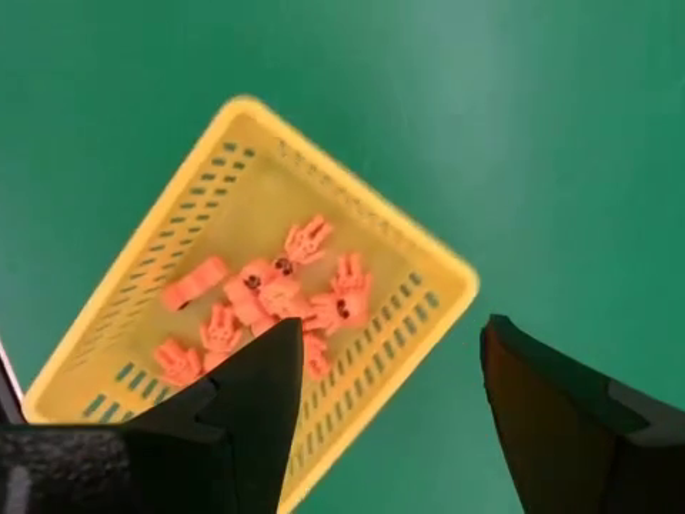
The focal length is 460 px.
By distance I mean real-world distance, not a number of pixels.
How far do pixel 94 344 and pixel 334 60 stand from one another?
0.162 meters

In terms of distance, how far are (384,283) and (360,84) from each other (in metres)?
0.092

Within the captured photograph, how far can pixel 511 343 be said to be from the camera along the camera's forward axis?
0.090 metres

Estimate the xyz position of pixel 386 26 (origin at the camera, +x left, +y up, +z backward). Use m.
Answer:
(-0.019, 0.103, -0.207)

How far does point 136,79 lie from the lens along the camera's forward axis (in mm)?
208

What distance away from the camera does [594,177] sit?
0.221 meters

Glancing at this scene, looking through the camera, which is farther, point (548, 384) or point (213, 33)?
point (213, 33)

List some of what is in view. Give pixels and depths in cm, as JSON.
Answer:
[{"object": "yellow bin", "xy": [199, 214], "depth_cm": 19.9}]

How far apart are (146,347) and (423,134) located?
16.8 centimetres

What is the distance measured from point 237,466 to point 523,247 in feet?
0.648

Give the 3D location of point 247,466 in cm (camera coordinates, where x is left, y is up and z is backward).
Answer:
(1.4, -3.0, -6.7)

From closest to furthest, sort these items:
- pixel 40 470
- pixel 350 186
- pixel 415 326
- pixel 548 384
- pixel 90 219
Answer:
1. pixel 40 470
2. pixel 548 384
3. pixel 350 186
4. pixel 415 326
5. pixel 90 219

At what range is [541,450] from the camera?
3.09 inches

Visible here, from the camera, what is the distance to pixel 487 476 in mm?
253

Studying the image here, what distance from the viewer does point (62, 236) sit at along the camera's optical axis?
222 mm

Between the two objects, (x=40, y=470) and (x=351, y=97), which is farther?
(x=351, y=97)

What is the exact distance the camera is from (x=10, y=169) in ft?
0.707

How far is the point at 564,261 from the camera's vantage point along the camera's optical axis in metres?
0.229
